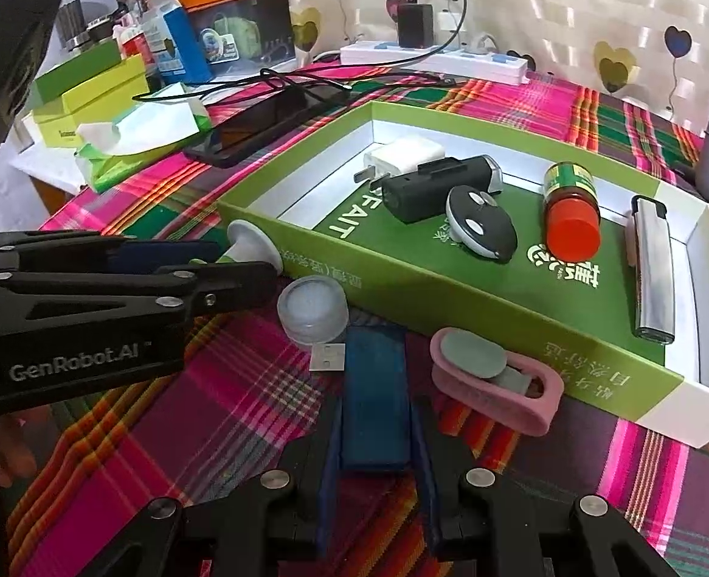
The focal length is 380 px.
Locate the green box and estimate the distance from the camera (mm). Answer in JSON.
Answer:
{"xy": [497, 319], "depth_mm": 115}

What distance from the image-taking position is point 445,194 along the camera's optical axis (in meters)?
0.186

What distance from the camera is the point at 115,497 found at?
10.7 centimetres

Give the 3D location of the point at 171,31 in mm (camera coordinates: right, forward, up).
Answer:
(-283, 423, 397)

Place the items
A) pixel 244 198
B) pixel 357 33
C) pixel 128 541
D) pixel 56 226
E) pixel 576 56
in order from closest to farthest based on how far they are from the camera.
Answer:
pixel 128 541 → pixel 244 198 → pixel 56 226 → pixel 576 56 → pixel 357 33

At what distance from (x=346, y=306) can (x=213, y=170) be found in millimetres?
197

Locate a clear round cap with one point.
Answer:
(312,310)

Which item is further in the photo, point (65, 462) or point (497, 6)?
point (497, 6)

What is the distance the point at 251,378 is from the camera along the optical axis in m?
0.141

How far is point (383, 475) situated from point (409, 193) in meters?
0.130

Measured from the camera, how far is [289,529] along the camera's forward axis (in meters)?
0.064

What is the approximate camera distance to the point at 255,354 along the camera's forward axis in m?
0.149

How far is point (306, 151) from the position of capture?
208 millimetres

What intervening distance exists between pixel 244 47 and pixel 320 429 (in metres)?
0.596

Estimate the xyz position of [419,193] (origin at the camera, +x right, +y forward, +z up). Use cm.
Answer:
(3.2, 18.2, 4.8)

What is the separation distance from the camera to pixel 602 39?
0.333 metres

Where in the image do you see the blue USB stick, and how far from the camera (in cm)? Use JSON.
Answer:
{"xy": [372, 392], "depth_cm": 11.6}

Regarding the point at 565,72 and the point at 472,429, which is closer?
the point at 472,429

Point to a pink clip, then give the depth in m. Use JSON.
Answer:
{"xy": [494, 392], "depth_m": 0.109}

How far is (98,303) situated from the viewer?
0.078 metres

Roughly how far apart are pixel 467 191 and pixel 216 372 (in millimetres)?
143
